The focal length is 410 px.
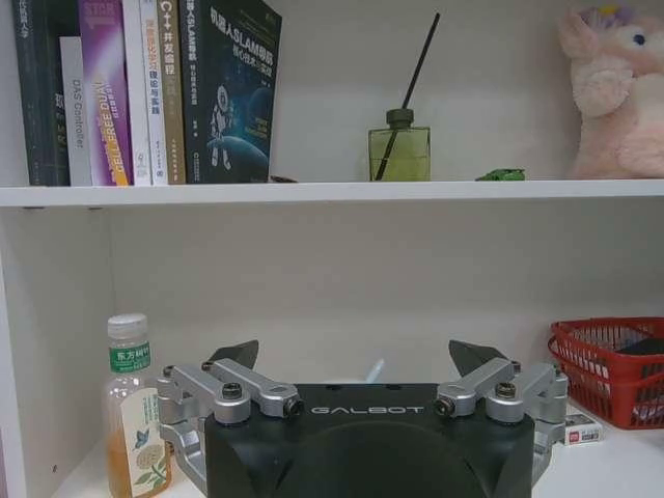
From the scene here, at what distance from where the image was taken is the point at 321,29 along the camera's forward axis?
622mm

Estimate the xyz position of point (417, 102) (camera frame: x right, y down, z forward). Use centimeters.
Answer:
(13.6, -24.6, 65.6)

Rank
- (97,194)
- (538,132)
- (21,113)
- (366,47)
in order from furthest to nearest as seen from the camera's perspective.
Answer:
1. (538,132)
2. (366,47)
3. (21,113)
4. (97,194)

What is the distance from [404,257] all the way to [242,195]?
353 mm

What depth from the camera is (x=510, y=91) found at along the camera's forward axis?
2.188ft

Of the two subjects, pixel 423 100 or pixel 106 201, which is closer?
pixel 106 201

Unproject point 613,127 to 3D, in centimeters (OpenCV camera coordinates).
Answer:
(38.7, -17.7, 55.8)

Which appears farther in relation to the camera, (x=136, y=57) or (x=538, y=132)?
(x=538, y=132)

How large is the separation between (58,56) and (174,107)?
0.146 m

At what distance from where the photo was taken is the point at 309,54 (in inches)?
24.61

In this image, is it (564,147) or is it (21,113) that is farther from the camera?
(564,147)

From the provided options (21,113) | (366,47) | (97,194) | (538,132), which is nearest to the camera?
(97,194)

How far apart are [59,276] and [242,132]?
287 mm

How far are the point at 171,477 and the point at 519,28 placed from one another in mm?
817

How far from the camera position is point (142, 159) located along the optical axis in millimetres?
450

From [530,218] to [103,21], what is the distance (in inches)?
26.13

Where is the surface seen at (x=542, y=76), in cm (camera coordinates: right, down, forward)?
(34.5, -29.5, 66.8)

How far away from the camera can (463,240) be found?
2.249 feet

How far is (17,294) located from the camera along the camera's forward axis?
41.5 centimetres

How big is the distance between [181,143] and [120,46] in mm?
121

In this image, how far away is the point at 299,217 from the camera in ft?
2.152

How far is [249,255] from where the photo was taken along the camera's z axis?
656mm

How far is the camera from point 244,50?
528 mm
